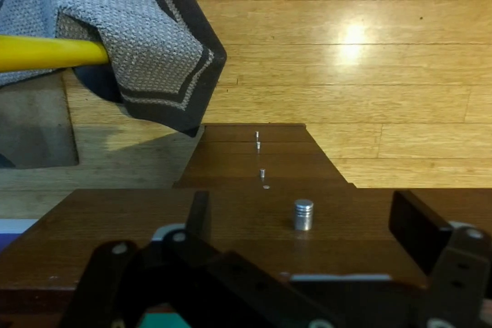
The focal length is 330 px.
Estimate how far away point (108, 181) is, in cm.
128.7
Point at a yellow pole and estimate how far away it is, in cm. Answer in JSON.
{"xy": [27, 53], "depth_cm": 65.4}
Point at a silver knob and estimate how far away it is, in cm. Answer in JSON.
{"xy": [303, 215], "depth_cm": 20.0}
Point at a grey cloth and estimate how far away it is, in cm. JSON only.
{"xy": [154, 59], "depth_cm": 99.0}
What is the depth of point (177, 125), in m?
1.203
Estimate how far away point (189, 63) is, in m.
1.064
